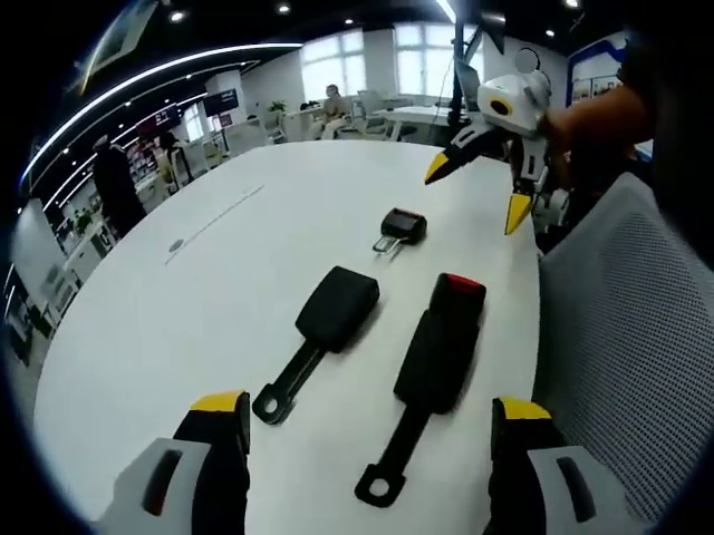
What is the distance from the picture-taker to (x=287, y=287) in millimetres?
261

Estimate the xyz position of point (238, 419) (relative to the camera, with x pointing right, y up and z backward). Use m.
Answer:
(-0.052, -0.054, -0.073)

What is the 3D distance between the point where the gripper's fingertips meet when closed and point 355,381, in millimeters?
75

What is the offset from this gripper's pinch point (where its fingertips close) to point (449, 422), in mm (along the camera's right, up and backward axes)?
(60, -51, -40)

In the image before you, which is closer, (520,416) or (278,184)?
(520,416)

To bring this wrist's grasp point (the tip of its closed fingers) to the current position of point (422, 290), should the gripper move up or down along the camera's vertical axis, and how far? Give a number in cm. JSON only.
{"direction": "up", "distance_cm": 5.1}

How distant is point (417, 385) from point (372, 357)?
55 millimetres

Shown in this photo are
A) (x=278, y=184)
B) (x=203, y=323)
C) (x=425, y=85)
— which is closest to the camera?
(x=203, y=323)

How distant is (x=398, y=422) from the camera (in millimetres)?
157

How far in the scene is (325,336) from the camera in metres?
0.194

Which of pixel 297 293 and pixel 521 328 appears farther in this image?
pixel 297 293

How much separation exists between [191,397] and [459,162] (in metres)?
0.402

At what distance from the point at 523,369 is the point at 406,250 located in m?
0.193

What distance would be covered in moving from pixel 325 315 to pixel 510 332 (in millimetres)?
180

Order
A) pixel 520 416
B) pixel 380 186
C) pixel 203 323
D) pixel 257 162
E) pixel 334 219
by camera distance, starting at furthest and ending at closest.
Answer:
pixel 257 162, pixel 380 186, pixel 334 219, pixel 203 323, pixel 520 416

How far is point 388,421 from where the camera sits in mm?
161

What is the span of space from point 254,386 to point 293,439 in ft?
0.201

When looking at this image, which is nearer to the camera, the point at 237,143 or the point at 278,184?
the point at 278,184

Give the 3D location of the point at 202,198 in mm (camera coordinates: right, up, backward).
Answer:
(-439, 224, -490)

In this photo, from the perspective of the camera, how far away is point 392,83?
2952 mm

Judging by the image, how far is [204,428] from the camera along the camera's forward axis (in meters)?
0.062

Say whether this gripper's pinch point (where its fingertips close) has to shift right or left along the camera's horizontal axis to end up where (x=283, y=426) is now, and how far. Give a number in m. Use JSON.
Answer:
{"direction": "left", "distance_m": 0.072}

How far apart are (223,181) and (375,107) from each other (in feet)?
10.459

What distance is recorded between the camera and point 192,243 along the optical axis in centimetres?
34.6

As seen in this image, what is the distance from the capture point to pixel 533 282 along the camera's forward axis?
24.3 centimetres

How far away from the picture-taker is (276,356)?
20.3 centimetres

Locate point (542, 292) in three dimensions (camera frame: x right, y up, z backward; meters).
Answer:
(0.227, -0.012, -0.249)
